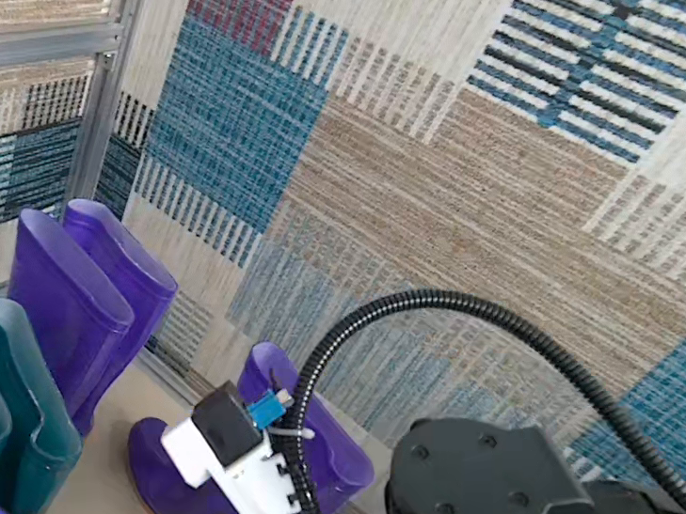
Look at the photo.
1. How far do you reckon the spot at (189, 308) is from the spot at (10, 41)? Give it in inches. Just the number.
17.9
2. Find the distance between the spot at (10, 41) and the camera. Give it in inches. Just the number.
25.3
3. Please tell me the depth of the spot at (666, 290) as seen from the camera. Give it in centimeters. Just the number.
73.7
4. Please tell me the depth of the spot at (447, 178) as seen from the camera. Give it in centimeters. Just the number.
77.1
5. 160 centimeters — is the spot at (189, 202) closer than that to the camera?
Yep.
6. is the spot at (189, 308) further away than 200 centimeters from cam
Nope.
